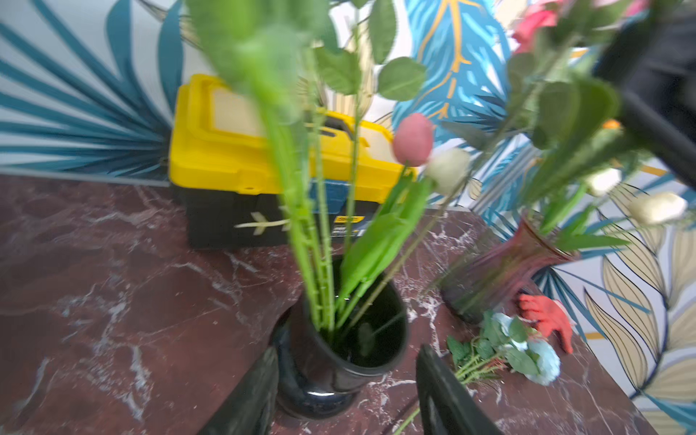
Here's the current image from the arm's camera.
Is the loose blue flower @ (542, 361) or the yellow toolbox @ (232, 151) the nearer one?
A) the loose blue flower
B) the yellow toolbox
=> B
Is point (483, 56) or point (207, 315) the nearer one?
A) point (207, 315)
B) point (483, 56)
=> A
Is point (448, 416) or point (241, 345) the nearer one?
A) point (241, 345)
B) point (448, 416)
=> B
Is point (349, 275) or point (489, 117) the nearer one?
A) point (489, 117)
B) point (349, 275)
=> B
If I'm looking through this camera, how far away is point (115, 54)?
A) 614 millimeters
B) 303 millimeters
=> B
